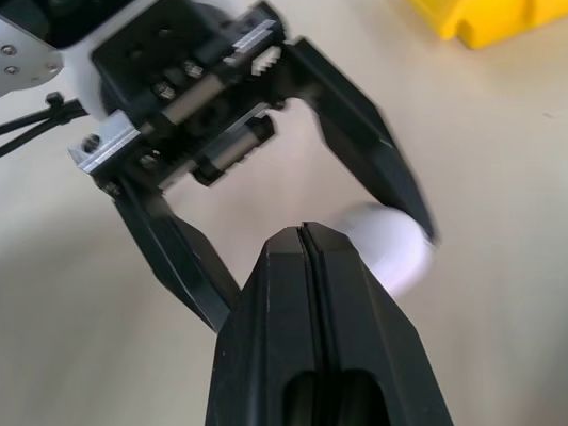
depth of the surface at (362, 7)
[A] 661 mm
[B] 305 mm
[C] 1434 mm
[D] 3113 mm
B
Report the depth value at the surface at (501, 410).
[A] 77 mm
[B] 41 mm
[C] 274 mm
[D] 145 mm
D
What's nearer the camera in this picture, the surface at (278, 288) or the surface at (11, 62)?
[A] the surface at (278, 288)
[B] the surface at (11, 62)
A
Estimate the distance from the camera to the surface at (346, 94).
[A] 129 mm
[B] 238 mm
A
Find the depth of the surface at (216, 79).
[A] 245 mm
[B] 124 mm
B
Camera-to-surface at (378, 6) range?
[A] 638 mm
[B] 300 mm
B
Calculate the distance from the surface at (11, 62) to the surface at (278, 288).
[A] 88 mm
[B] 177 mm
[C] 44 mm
B
